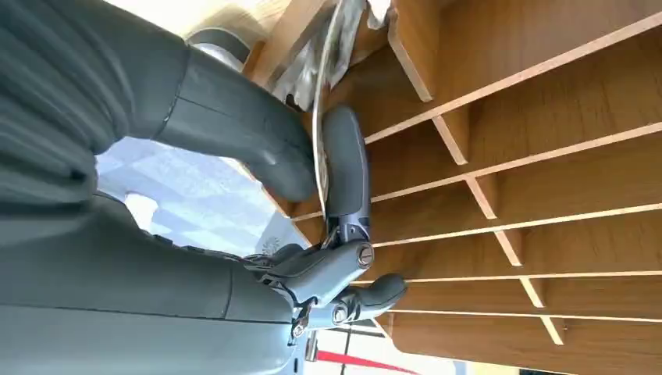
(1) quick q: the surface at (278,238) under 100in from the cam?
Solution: Yes.
